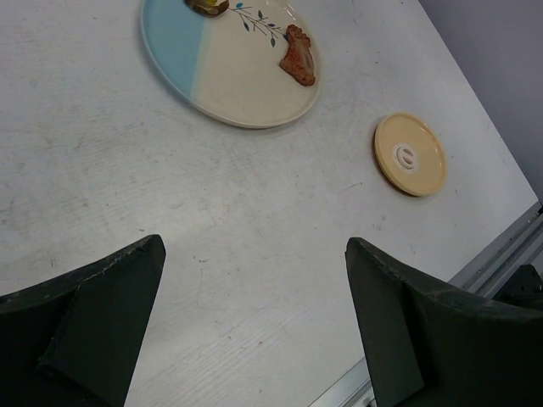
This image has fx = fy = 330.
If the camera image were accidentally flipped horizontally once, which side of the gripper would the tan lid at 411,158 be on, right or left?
left
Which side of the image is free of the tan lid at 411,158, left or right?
left
